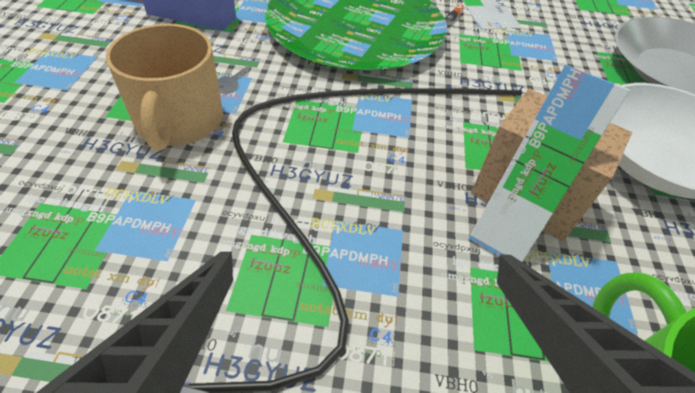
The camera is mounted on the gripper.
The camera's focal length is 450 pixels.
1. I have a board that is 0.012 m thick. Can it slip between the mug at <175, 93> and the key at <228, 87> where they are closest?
No
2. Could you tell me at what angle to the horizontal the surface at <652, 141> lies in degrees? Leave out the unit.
0
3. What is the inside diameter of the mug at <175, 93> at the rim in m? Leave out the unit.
0.075
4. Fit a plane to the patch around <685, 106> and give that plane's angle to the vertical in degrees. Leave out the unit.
30
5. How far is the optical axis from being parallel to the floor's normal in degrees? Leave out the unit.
40
